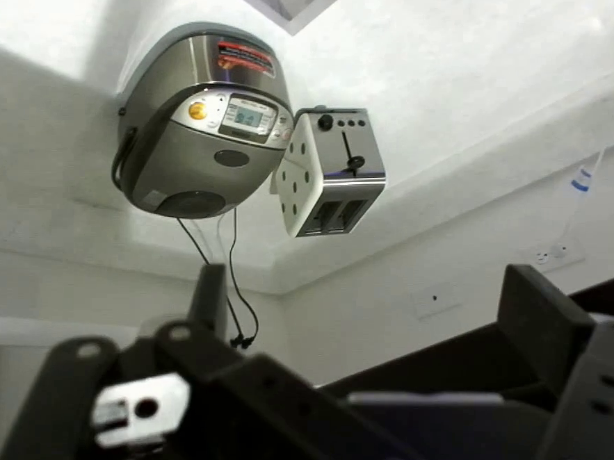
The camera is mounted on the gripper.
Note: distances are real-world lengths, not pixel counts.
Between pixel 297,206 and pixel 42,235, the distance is 21 inches.
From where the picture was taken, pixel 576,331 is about 5 inches away.
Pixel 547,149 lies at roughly 47 inches from the camera.
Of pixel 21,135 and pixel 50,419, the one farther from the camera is pixel 21,135.
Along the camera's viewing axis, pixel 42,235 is 41 inches out.
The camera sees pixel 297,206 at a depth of 42 inches.
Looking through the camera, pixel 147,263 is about 49 inches away.
